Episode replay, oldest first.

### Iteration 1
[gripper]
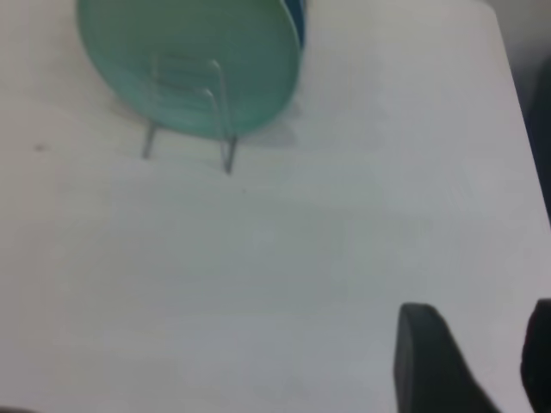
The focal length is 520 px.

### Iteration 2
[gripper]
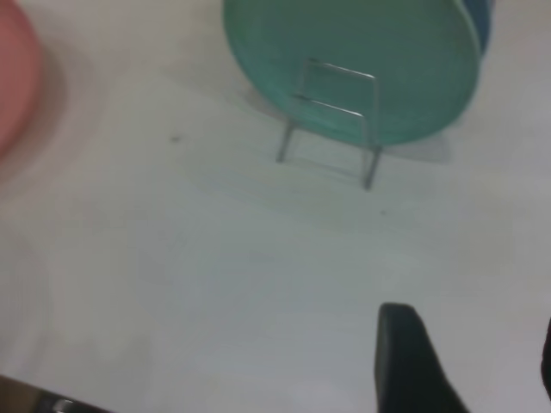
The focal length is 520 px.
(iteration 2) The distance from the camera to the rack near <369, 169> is 48 centimeters.
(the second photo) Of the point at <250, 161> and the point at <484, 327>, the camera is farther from the point at <250, 161>.
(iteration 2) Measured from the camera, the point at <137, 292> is 44 centimeters away.
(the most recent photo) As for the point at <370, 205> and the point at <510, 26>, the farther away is the point at <510, 26>.
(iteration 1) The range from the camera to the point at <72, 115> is 55 centimeters.
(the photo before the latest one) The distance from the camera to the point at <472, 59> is 65 centimeters.
